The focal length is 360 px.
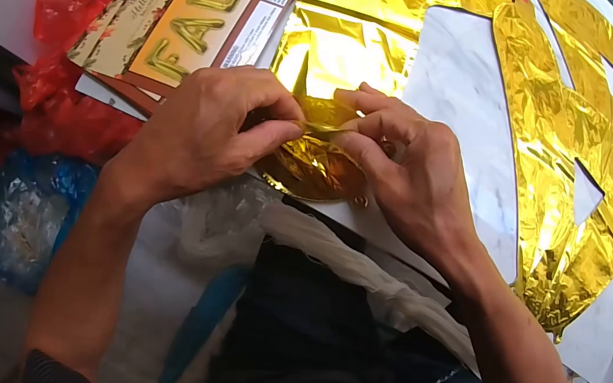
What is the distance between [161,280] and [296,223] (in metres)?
0.58

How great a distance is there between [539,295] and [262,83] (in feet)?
1.15

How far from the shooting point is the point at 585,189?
0.34 m

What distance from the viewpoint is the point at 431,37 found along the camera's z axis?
1.105 ft

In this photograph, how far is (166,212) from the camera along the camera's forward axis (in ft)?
2.83

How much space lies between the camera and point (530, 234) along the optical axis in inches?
12.78

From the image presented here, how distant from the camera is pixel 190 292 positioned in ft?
2.91

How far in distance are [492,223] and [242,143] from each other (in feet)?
0.83

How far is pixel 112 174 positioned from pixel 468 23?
38.8 centimetres

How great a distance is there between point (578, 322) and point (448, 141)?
0.33 m

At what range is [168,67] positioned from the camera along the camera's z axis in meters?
0.30

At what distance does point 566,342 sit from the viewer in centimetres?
32.3

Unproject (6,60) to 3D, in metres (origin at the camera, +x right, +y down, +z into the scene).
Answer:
(-0.745, -0.382, 0.637)

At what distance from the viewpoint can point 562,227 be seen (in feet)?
1.09

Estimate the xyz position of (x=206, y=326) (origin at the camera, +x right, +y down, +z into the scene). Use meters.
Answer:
(-0.175, 0.237, 0.583)

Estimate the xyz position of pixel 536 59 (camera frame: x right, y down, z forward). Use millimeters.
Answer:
(287, -169, 351)

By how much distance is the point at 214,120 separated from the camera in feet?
0.69

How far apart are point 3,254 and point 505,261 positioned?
0.98 metres
